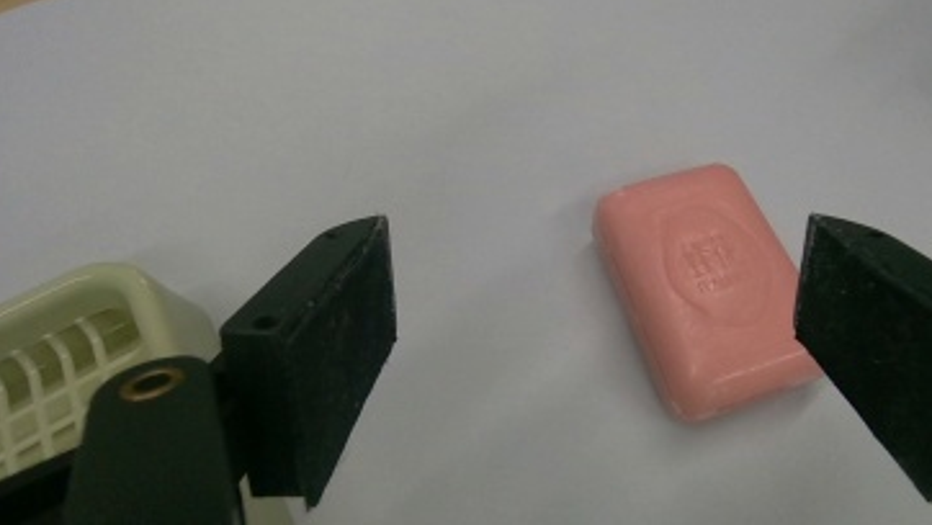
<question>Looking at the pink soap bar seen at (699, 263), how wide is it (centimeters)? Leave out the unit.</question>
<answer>5.3</answer>
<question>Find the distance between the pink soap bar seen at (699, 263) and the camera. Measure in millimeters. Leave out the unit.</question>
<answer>173</answer>
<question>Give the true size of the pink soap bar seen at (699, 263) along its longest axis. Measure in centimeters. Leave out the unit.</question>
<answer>7.4</answer>
